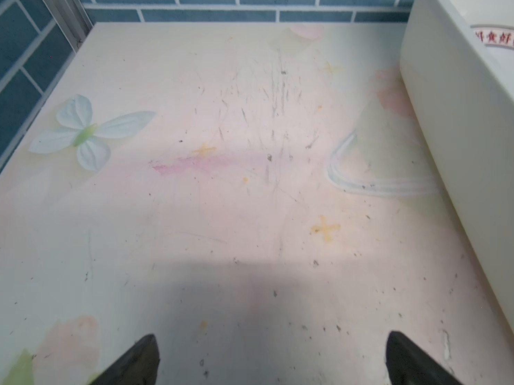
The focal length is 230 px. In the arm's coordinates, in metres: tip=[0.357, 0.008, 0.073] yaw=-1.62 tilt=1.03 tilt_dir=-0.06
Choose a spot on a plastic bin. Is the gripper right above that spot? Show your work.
Plastic bin: at (486, 162)
Where the gripper would land: (265, 353)
Offset right in the image ~ 0.144 m
Offset up in the image ~ 0.098 m
Image right, in the arm's axes = (cos(yaw), sin(yaw)) = (cos(-1.62), sin(-1.62)) = (-0.049, -0.999)
Image up, in the arm's axes = (-sin(yaw), cos(yaw)) = (0.999, -0.049)
Move = offset right * image right + offset up * image up = 0.144 * (-0.049, -0.999) + 0.098 * (0.999, -0.049) = (0.091, -0.149) m
New position = tip + move = (0.357, 0.008) + (0.091, -0.149) = (0.448, -0.141) m
Distance to move = sqrt(0.091**2 + (-0.149)**2) = 0.175 m
Lined up (within 0.02 m)? 0.175 >= 0.02, so no
